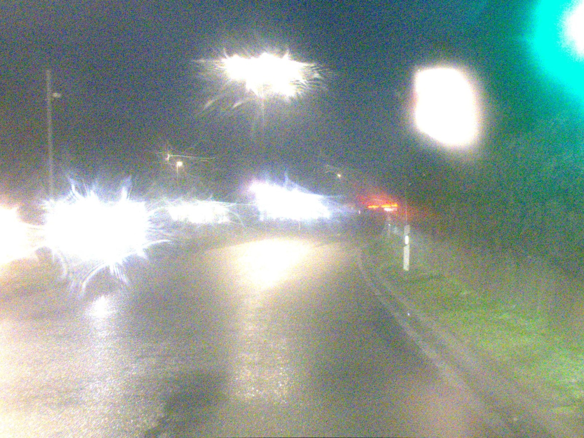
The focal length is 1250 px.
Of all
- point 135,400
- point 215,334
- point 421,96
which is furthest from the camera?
point 421,96

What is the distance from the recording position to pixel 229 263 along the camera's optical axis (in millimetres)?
68958

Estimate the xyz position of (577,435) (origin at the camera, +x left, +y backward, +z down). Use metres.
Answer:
(-1.89, -8.24, 1.42)

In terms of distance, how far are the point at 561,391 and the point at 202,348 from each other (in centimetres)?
491

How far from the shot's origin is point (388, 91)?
22.8 m

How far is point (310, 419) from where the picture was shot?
9195 mm

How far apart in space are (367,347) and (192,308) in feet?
17.5

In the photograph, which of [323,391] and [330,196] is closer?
[323,391]

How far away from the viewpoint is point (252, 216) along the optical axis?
226 ft

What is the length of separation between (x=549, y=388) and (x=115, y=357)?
4940 mm

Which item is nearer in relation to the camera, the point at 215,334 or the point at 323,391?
the point at 323,391

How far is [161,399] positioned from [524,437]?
10.3 ft

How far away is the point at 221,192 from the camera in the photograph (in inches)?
2712

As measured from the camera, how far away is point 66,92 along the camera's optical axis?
3231 cm

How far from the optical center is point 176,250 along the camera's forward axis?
3947cm

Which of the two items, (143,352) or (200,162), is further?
(200,162)

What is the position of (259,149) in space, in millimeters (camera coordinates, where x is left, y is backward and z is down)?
(1770, -68876, -3792)

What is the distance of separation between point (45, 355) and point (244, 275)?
184ft

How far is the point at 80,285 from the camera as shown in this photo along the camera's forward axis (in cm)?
2502

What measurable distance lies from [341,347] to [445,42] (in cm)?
975

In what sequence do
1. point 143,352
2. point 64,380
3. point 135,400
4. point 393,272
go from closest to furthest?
point 135,400
point 64,380
point 143,352
point 393,272

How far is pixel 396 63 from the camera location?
22705mm

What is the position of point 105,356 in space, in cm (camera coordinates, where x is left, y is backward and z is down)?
(193, -1297, 142)
